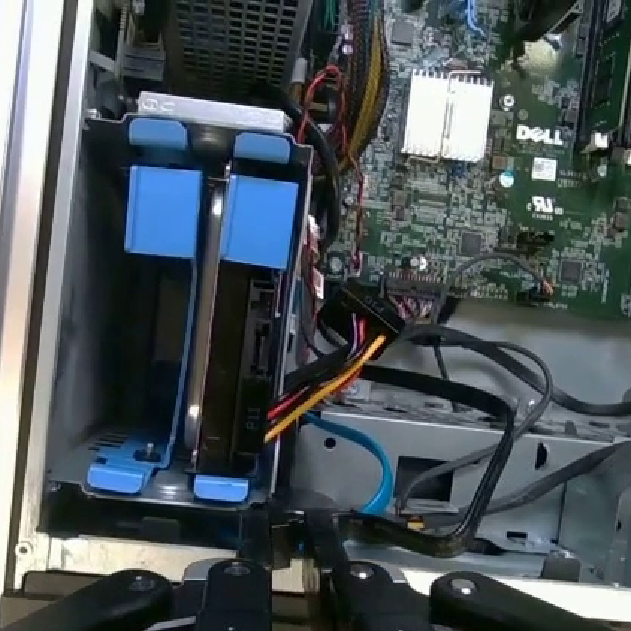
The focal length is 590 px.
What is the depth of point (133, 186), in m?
0.175
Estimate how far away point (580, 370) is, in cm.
34.0
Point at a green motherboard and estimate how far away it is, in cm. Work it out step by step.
Pixel: (613, 232)
Opposite edges: (522, 302), (560, 36)
Apparent size = √((560 - 522)² + (302 - 36)²) = 269 px
Real size ≈ 14.6 cm
Depth = focal length × real size / apparent size = 590 × 14.6 / 269 = 32.0 cm
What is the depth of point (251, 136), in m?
0.174
